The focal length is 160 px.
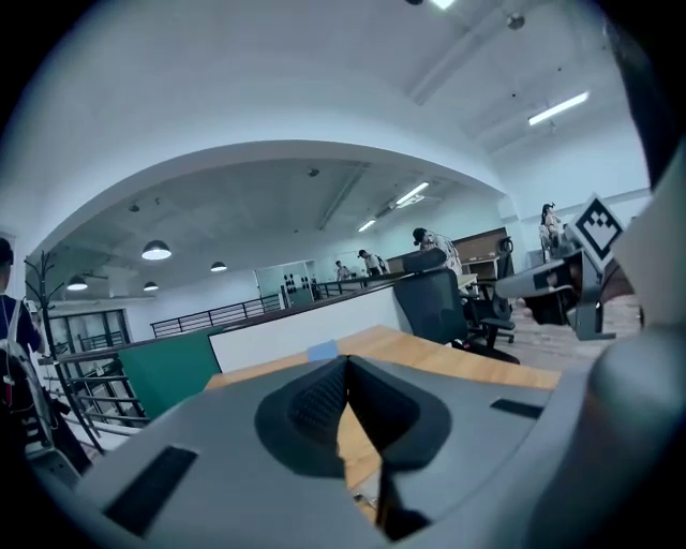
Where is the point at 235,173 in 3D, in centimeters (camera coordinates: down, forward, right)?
(-184.2, 231.1, -195.7)

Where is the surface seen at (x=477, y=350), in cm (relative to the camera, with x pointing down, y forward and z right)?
(49.7, 82.4, 88.2)

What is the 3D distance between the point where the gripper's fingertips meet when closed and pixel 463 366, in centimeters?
53.8

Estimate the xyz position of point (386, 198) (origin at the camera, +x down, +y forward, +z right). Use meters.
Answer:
(-2.375, 4.682, 1.341)

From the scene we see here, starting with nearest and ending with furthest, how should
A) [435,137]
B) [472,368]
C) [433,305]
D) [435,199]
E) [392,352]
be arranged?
[472,368] → [392,352] → [433,305] → [435,137] → [435,199]

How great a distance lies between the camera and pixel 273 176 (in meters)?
2.769

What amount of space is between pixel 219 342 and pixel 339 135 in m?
1.603

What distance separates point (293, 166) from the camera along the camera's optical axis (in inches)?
105.46

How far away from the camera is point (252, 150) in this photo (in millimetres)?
879

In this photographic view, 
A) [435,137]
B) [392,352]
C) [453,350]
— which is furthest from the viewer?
[435,137]

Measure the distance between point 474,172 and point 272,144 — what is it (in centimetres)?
270.2

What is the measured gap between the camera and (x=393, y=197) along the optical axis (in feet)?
15.397

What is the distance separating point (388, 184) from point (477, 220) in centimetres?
251.9

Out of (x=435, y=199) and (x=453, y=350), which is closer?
(x=453, y=350)

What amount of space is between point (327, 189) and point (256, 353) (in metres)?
3.930

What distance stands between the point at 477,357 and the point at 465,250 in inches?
173.80

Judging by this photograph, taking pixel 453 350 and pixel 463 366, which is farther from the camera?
pixel 453 350

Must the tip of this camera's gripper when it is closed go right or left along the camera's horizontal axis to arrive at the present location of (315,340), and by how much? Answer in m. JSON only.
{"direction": "left", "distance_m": 0.160}

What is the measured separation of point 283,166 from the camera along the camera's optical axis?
2602 millimetres

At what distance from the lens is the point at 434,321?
3.183 feet

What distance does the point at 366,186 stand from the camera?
3.824 m

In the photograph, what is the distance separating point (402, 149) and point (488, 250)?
3.514 meters

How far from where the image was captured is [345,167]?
9.984 ft

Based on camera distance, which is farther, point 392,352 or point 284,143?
point 284,143

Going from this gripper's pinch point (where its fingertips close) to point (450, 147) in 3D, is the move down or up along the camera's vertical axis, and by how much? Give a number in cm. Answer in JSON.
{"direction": "up", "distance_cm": 181.1}

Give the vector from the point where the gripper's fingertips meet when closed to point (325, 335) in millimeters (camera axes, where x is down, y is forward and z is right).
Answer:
(284, 754, -109)

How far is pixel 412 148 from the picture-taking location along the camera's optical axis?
133.2 cm
